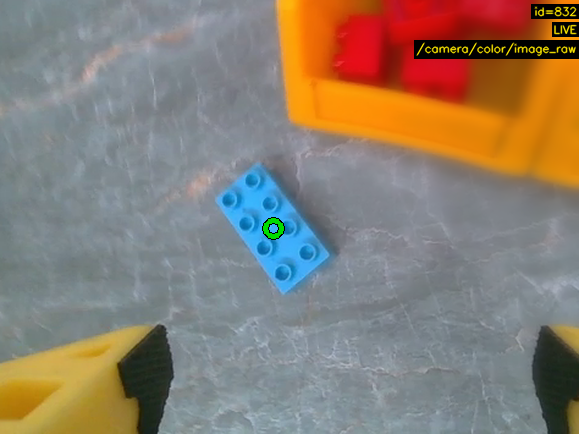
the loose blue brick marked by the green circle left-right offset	Left: 4.0 centimetres
